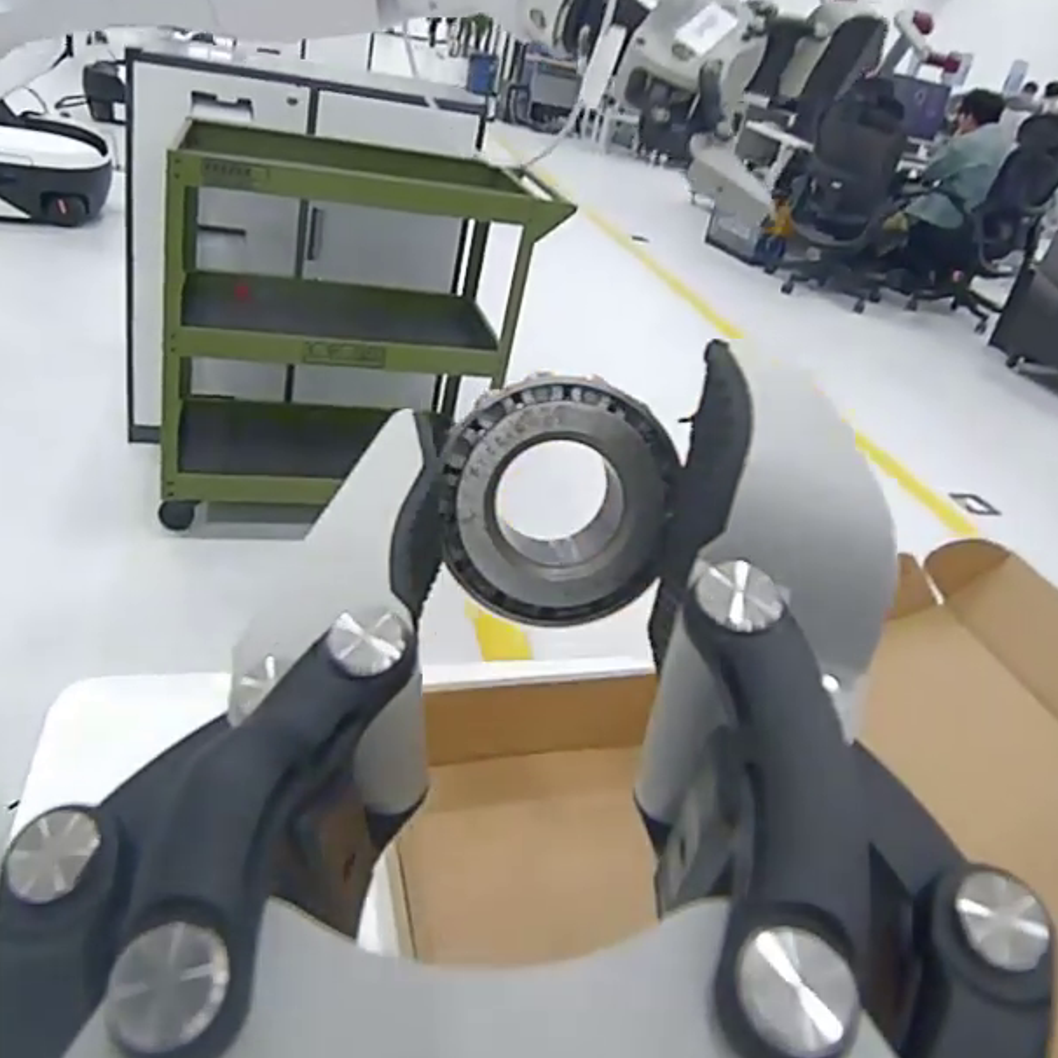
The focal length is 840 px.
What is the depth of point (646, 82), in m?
0.43
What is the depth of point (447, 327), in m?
1.71
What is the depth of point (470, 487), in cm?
12.1
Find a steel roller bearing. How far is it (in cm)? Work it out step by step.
Pixel: (583, 575)
Endpoints: (529, 622), (579, 379)
Size in pixels = √((579 - 529)² + (622 - 379)²) = 248 px
True size ≈ 3.7 cm
Depth = focal length × true size / size in pixels = 840 × 3.7 / 248 = 12.5 cm
